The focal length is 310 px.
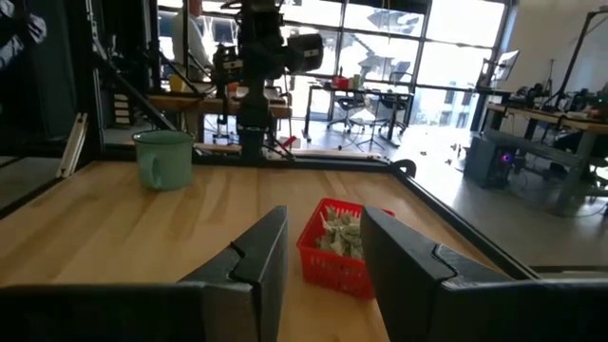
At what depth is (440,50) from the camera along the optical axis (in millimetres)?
4265

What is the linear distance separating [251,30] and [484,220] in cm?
261.9

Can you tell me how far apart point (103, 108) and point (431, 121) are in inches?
176.19

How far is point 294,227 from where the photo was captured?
0.505m

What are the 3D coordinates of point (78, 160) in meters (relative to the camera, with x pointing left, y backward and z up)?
(0.477, -0.652, 0.020)

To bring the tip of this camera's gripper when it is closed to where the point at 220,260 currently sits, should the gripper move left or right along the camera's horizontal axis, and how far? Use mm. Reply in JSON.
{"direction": "left", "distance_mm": 28}

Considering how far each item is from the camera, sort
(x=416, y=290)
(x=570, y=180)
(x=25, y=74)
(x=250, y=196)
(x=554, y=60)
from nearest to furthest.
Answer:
(x=416, y=290) → (x=250, y=196) → (x=25, y=74) → (x=570, y=180) → (x=554, y=60)

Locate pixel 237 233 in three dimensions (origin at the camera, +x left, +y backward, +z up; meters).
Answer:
(0.099, -0.474, -0.097)

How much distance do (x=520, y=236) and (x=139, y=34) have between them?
11.780 feet

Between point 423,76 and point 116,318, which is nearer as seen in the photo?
point 116,318

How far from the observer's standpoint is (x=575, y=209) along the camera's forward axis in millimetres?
2890

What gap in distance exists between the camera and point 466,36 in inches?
168.47

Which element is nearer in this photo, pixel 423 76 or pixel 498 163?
pixel 498 163

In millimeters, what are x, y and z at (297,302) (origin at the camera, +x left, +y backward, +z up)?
(6, -349, -150)

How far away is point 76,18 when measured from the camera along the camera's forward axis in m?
0.609

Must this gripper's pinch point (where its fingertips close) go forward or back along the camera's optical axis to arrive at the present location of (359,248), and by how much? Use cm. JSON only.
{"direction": "forward", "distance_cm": 27.1}

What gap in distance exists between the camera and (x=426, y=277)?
64 millimetres

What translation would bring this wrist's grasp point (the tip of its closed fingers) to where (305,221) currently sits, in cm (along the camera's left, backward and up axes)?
(0.6, -41.7, -7.0)

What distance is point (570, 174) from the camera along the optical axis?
8.942 ft

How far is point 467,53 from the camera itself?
4.282 metres

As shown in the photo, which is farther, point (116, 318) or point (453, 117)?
point (453, 117)

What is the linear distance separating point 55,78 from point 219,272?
11.161 ft

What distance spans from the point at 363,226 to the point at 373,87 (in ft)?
14.923

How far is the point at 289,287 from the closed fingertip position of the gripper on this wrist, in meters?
0.291

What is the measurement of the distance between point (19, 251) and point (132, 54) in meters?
1.888

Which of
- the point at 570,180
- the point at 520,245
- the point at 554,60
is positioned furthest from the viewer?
the point at 554,60

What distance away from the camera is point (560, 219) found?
8.715 ft
